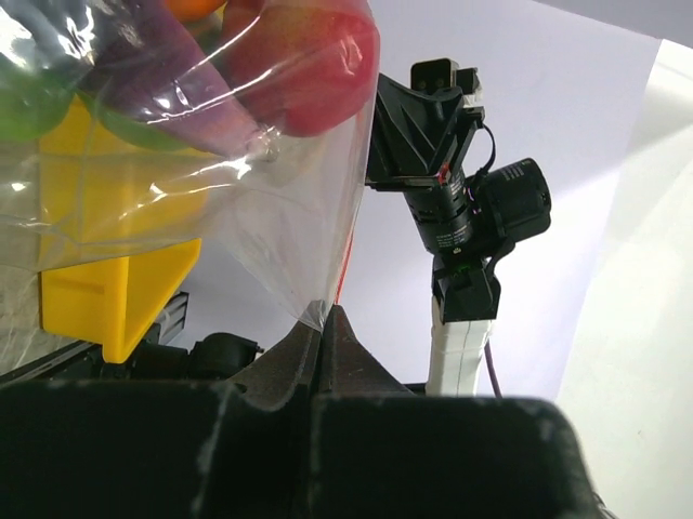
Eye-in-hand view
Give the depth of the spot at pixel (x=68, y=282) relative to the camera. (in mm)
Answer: Depth: 290 mm.
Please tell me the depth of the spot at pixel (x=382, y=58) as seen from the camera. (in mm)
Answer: 821 mm, roughly.
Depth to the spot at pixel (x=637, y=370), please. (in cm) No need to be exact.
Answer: Around 99 cm.
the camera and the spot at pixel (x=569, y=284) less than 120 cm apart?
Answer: Yes.
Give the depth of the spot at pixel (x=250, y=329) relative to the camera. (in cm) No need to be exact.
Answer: Somewhere near 83 cm.
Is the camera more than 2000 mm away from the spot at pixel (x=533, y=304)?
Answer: No.
